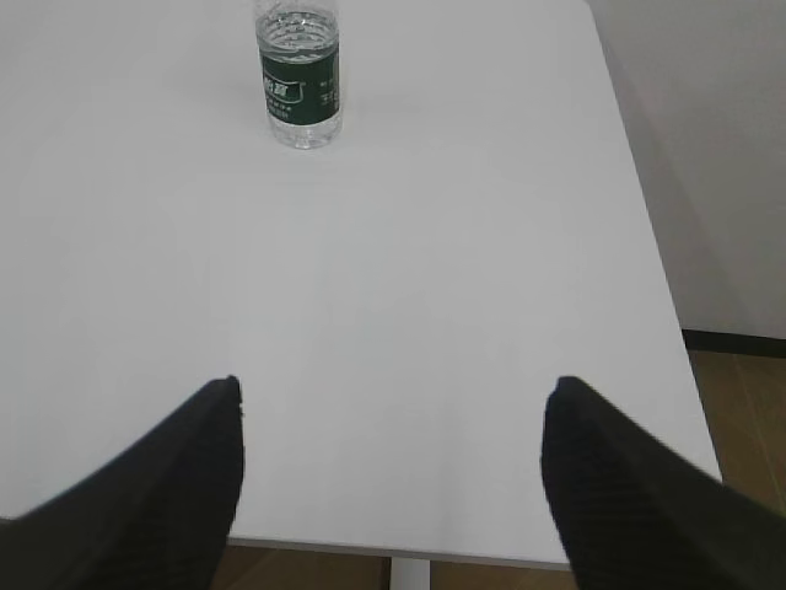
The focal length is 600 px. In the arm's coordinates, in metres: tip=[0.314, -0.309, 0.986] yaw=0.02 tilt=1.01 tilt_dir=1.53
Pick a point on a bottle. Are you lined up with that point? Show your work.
Bottle: pixel (297, 76)
Where the gripper would land if it went straight down: (343, 563)
Offset right in the image: about -0.042 m
Offset up in the image: about 0.308 m
Image right, in the arm's axes = (cos(yaw), sin(yaw)) = (cos(0.02), sin(0.02)) = (1.000, 0.020)
Image up, in the arm's axes = (-sin(yaw), cos(yaw)) = (-0.020, 1.000)
Move = offset right * image right + offset up * image up = -0.042 * (1.000, 0.020) + 0.308 * (-0.020, 1.000) = (-0.048, 0.307) m
New position = tip + move = (0.314, -0.309) + (-0.048, 0.307) = (0.266, -0.002) m
Distance to move = sqrt((-0.048)^2 + 0.307^2) = 0.311 m
Lined up (within 0.02 m)? 0.311 >= 0.02, so no
